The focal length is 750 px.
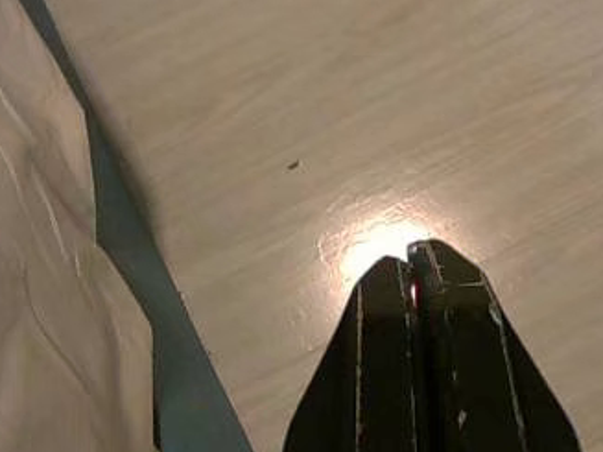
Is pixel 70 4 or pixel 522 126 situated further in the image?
pixel 70 4

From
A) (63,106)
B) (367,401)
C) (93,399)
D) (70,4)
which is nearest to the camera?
(367,401)

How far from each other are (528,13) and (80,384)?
22.06 inches

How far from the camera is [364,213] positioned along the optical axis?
718 mm

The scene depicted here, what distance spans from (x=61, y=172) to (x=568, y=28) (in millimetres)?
503

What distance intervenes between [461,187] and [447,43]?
150 millimetres

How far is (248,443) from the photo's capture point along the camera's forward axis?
0.688m

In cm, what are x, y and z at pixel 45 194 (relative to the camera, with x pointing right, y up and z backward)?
(-14.7, 1.9, -44.6)

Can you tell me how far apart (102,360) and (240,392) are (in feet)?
0.942

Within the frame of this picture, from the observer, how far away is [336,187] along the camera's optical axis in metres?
0.728

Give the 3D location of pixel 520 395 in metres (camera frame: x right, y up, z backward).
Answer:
(0.022, -0.017, -0.073)

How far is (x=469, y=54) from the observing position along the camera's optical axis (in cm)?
73.2

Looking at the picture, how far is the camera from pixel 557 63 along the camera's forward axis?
714 mm

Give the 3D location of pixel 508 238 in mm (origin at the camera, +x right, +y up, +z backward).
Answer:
(193, -11, -689)

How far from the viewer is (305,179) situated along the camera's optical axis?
0.735 metres

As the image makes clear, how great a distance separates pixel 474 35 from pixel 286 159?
225mm

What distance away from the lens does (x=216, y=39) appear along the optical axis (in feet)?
2.577

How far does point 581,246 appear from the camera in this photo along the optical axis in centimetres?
67.7

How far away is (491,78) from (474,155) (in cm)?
8.2

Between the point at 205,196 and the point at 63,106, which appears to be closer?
the point at 63,106

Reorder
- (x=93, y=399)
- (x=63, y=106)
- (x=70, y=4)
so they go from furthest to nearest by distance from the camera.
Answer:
(x=70, y=4) → (x=63, y=106) → (x=93, y=399)

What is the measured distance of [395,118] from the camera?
28.78 inches

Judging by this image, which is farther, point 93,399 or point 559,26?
point 559,26
